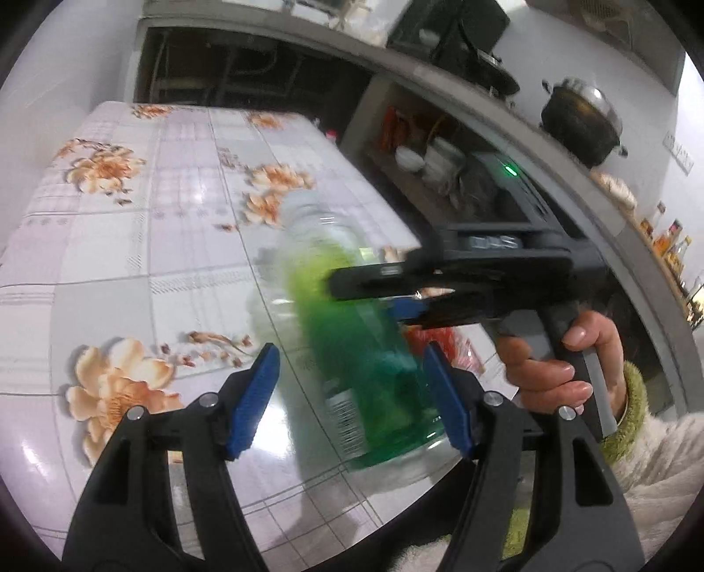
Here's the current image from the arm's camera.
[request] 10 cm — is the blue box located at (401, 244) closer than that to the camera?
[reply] no blue box visible
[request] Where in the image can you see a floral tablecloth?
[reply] (132, 264)
